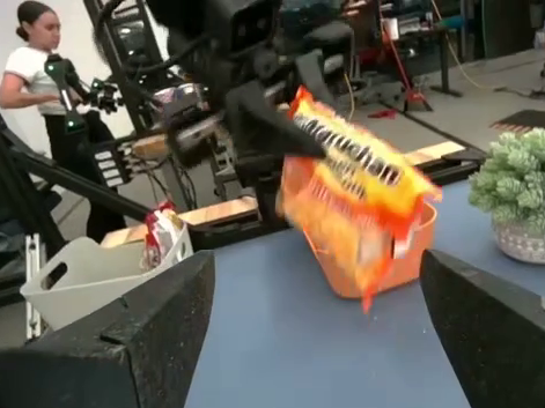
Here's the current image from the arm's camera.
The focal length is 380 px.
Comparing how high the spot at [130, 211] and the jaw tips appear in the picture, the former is higher.
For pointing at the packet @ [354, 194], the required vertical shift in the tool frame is down.
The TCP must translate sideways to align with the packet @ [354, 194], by 3.2 cm right.
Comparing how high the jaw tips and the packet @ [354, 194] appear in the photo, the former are lower.
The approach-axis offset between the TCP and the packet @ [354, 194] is 14.4 cm.
